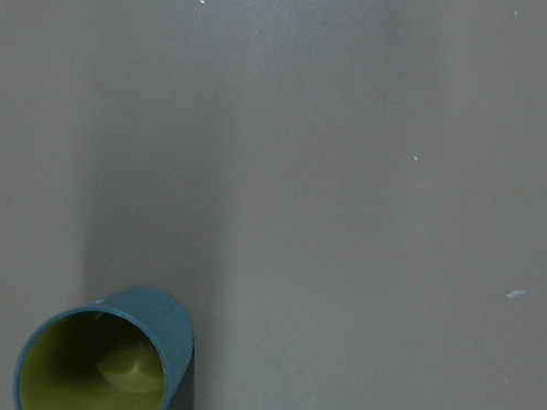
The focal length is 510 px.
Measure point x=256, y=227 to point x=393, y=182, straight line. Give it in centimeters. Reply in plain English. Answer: The estimated distance from point x=393, y=182 to point x=256, y=227 is 10.1 centimeters.
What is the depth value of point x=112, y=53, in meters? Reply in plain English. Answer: Seen from the camera, point x=112, y=53 lies at a depth of 0.369 meters.
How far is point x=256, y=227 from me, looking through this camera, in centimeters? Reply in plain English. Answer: In camera coordinates, point x=256, y=227 has a depth of 36.5 centimeters.
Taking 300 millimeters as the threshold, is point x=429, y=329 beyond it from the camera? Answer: Yes.
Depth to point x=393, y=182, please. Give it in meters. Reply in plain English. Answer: From where the picture was taken, point x=393, y=182 is about 0.363 meters away.
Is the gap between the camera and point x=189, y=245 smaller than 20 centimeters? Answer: No.
